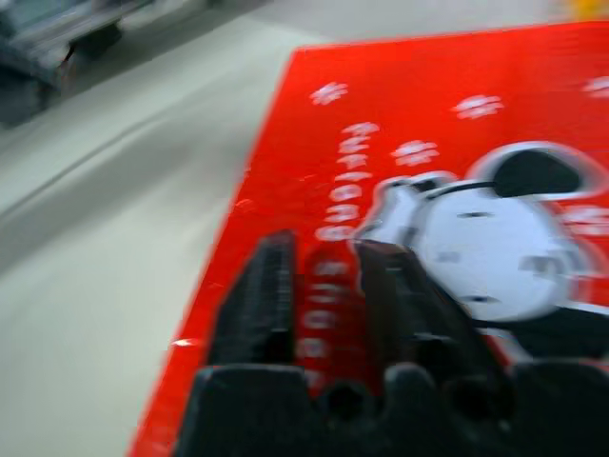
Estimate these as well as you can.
Quick one: point (461, 209) or point (39, 45), which is farther out from the camera?
Answer: Point (39, 45)
Camera-to-point (390, 160) range?
Answer: 13.6 cm
Estimate the depth separation of point (69, 265) relative to point (356, 263).
Answer: 12.2 cm
i need the depth for point (140, 172)
Answer: 28.2 cm
what depth is point (307, 359) at
Answer: 10.2 cm
Determine the distance from point (390, 160) to point (39, 45).
Answer: 37.1 cm
